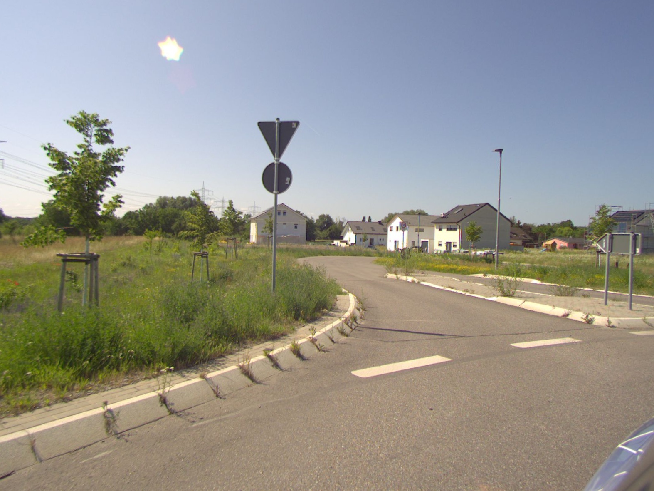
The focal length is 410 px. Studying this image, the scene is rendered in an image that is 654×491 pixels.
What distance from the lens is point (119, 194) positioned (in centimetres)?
880

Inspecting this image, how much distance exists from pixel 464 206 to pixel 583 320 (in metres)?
71.0

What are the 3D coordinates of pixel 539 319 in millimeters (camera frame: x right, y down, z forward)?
(4286, 1441, 8681)

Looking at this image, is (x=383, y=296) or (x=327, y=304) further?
(x=383, y=296)

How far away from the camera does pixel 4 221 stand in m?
67.7

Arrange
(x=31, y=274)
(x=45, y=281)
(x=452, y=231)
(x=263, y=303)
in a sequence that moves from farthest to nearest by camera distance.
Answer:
(x=452, y=231) → (x=31, y=274) → (x=45, y=281) → (x=263, y=303)

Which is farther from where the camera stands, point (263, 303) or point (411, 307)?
point (411, 307)

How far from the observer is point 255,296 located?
6.92 meters

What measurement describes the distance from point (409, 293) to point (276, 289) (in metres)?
5.59

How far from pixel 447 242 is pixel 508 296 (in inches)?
2616

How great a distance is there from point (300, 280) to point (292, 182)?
1.88 meters

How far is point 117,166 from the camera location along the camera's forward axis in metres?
7.47

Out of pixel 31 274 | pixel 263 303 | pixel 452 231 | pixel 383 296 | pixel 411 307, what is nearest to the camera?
pixel 263 303

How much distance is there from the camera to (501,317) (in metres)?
8.76

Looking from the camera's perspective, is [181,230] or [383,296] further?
[181,230]

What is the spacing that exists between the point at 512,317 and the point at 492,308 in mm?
1153

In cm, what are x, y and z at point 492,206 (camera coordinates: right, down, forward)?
(2841, -653, 7309)

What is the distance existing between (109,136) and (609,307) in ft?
36.8

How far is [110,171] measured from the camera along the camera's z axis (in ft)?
24.4

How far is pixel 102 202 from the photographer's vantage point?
8031mm

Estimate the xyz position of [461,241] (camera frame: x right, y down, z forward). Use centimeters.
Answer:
(2270, -65, 7172)

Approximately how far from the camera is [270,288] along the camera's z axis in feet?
26.1

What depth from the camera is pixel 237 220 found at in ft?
101
